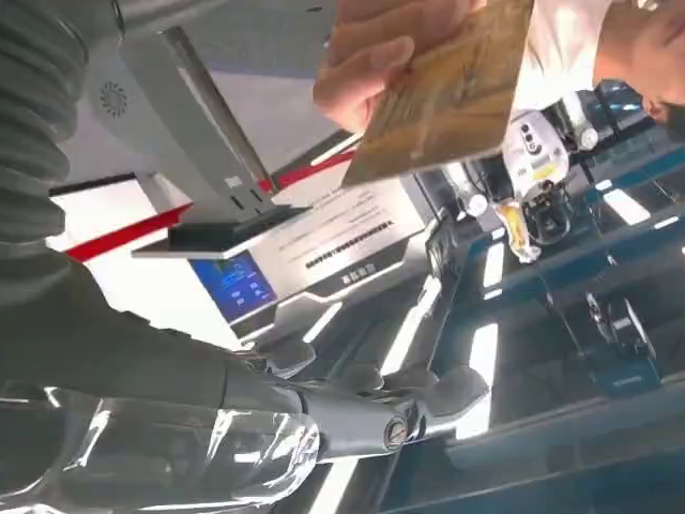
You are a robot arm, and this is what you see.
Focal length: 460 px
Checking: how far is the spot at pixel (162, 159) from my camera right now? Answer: Approximately 4.3 feet.
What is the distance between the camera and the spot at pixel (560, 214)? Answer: Close to 6.7 feet.
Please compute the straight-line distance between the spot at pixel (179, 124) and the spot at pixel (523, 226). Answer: Estimated: 4.7 feet.
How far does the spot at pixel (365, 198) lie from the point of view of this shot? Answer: Looks like 19.4 feet.
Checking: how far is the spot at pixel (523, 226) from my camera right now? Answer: Roughly 6.4 feet.
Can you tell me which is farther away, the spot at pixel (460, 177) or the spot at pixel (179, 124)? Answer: That would be the spot at pixel (460, 177).
